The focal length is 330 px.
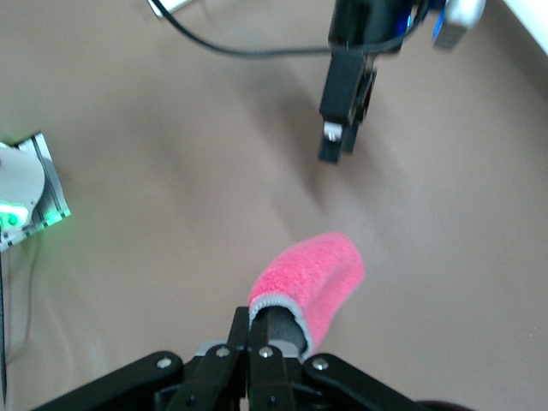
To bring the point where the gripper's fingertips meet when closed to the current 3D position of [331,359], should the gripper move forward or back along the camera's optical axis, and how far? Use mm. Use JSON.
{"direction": "back", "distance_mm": 53}

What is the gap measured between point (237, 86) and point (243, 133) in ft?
0.333

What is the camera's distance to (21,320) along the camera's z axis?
24.35 inches

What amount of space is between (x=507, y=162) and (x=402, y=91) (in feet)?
0.738

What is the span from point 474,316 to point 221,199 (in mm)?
476

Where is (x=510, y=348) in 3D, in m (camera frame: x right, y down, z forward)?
(0.372, 0.226, 0.521)

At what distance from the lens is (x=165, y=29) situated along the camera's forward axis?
712 millimetres

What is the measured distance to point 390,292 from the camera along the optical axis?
0.558 meters

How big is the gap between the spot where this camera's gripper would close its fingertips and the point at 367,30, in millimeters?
343

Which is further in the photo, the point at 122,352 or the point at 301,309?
the point at 122,352

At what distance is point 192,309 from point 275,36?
562 millimetres

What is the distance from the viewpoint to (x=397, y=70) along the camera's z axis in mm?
635

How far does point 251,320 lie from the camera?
14.4 cm

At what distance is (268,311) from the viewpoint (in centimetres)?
15.3

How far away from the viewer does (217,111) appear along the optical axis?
2.164 feet

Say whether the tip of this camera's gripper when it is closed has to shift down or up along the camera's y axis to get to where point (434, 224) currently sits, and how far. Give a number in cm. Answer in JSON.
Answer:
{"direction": "up", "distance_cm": 2.9}

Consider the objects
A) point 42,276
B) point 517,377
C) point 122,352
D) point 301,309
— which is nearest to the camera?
point 301,309

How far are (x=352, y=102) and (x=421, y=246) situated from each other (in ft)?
1.035

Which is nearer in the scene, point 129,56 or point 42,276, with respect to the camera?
point 42,276

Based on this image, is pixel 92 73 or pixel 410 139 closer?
pixel 410 139

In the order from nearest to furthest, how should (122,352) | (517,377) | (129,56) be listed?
(517,377) < (122,352) < (129,56)

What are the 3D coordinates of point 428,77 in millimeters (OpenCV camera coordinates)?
(290, -247, 626)

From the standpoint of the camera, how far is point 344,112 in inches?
14.74

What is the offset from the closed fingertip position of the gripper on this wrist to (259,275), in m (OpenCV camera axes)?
(-0.020, 0.061, 0.423)

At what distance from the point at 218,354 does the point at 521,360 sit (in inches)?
23.65

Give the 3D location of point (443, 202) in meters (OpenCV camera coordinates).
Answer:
(0.293, -0.008, 0.578)

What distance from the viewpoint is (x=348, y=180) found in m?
0.604
